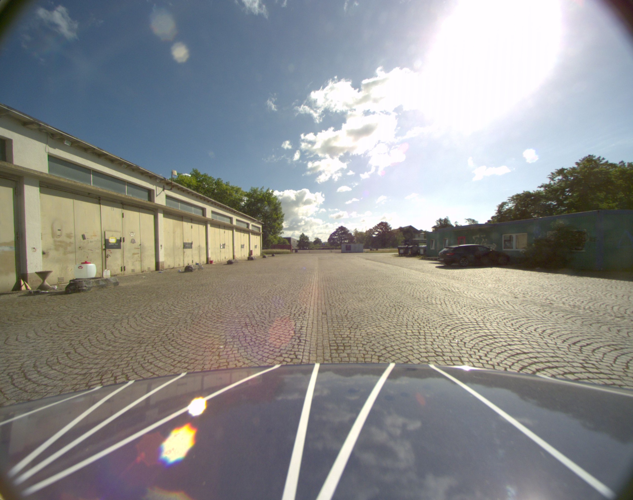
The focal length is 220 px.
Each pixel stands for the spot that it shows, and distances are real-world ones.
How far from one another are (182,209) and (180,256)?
136 inches

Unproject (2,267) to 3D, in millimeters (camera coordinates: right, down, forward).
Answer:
(-9684, 469, 6831)

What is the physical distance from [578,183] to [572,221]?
30.7 m

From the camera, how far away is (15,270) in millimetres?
7107

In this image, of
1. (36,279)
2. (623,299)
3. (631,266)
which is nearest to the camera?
(623,299)

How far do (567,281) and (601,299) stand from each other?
356cm

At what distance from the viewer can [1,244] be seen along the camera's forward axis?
6.81 meters

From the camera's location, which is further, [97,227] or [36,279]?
[97,227]

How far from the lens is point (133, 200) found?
1118 centimetres

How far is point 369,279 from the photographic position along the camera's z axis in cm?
1057

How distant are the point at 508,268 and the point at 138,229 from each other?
22.1 m

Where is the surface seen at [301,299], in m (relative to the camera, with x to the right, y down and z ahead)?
(-0.51, 1.50, 7.13)

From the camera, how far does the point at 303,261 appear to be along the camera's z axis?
2421cm

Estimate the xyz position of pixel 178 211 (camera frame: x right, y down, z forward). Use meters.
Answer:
(-9.19, -2.70, 14.65)

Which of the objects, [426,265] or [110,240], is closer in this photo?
[110,240]

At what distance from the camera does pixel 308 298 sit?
726 centimetres

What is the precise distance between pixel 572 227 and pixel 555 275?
3.40m

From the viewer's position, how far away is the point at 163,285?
29.7ft

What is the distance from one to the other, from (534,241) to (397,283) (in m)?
9.74

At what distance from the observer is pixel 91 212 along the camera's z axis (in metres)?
9.51

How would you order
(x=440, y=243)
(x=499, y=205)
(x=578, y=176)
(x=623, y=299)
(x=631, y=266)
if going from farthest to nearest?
1. (x=499, y=205)
2. (x=578, y=176)
3. (x=440, y=243)
4. (x=631, y=266)
5. (x=623, y=299)

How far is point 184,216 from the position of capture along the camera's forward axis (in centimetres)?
1588

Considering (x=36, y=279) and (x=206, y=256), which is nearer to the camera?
(x=36, y=279)
